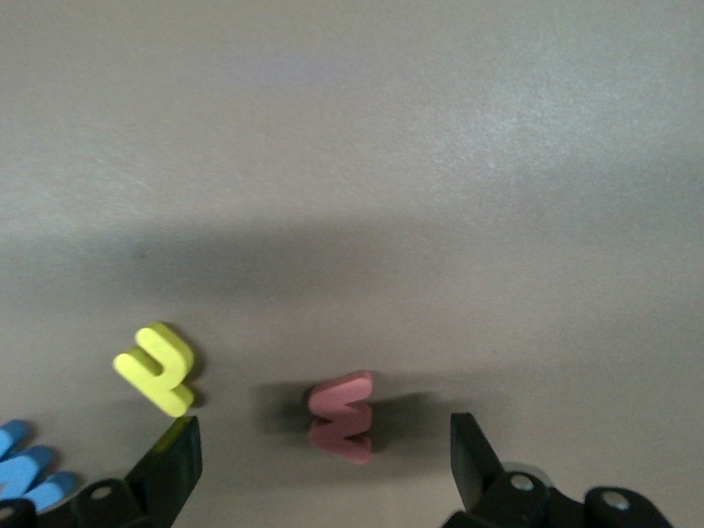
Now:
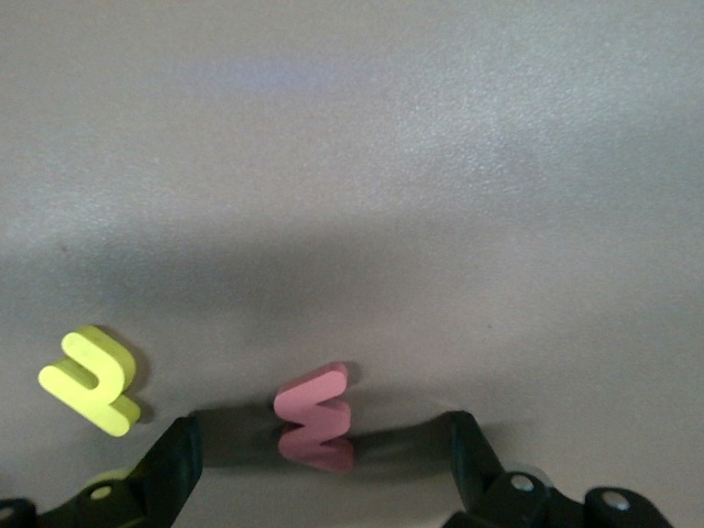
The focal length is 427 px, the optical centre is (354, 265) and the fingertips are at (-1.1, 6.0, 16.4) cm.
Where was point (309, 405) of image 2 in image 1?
[338, 405]
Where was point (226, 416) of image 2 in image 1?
[267, 406]
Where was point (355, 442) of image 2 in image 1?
[374, 436]
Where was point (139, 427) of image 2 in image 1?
[191, 410]
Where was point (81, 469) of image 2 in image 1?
[141, 441]
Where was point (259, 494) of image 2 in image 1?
[288, 475]
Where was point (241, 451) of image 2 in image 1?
[277, 436]
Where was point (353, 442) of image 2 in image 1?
[372, 437]
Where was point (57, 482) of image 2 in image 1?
[119, 451]
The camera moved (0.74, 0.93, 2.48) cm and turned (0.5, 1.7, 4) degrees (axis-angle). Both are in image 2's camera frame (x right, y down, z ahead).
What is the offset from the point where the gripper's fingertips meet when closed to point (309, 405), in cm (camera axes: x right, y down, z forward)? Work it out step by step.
In image 1: (338, 405)
Lens distortion: small
Corrected for the turn = (338, 405) rotated by (-0.5, -1.7, -4) degrees = (335, 411)
Shift in x = 335 - 309 = 26 px
Pixels from centre = 335 - 354 = -19 px
Depth = (focal length * move right - pixels from centre * move ahead) / shift = (427 * 0.74 - (-19) * 2.48) / 26 = (315.98 - (-47.12)) / 26 = 363.1 / 26 = 14.0 cm
Right of the camera = (x - centre x) * depth / focal length = (309 - 354) * 14.0 / 427 = -1.5 cm
Down from the camera = (y - centre y) * depth / focal length = (405 - 265) * 14.0 / 427 = 4.6 cm
From the fingertips = (right, down, depth) - fingertips = (-1.5, 4.6, 14.0) - (-1.1, 6.0, 16.4) = (-0.4, -1.4, -2.4) cm
Between the fingers? maybe
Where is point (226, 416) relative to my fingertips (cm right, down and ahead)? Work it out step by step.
In image 1: (267, 406)
Lens distortion: small
Corrected for the turn = (267, 406) rotated by (-0.5, -1.7, -4) degrees = (264, 417)
Shift in x = 264 - 226 = 38 px
Pixels from centre = 264 - 354 = -90 px
Depth = (focal length * move right - pixels from centre * move ahead) / shift = (427 * 0.74 - (-90) * 2.48) / 38 = (315.98 - (-223.2)) / 38 = 539.18 / 38 = 14.2 cm
Right of the camera = (x - centre x) * depth / focal length = (226 - 354) * 14.2 / 427 = -4.3 cm
Down from the camera = (y - centre y) * depth / focal length = (416 - 265) * 14.2 / 427 = 5.0 cm
From the fingertips = (right, down, depth) - fingertips = (-4.3, 5.0, 14.2) - (-1.1, 6.0, 16.4) = (-3.2, -1.0, -2.2) cm
Between the fingers? maybe
